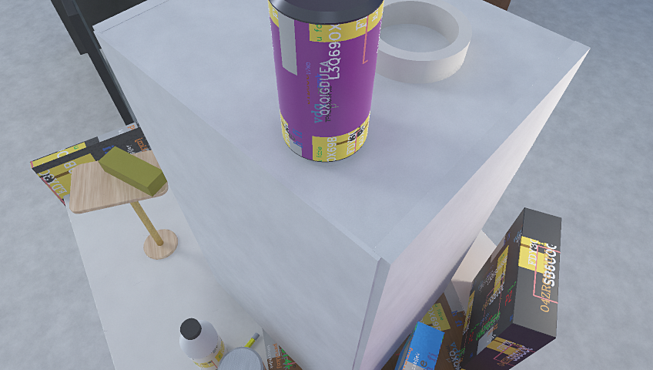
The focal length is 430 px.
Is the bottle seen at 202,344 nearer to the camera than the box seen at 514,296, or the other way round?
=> the box
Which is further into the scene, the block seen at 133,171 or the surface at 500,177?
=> the block seen at 133,171
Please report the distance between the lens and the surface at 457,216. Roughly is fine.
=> 377 mm
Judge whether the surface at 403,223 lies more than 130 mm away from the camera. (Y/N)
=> Y
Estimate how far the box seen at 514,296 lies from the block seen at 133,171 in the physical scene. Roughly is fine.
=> 615 mm
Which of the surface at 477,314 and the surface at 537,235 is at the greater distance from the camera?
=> the surface at 477,314
